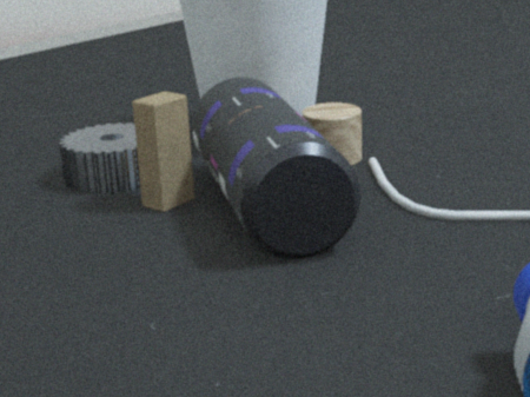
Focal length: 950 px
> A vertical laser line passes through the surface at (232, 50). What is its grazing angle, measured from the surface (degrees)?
8°
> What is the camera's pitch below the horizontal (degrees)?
21°
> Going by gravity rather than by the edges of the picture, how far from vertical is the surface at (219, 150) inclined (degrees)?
21°
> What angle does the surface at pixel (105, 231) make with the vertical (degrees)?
90°
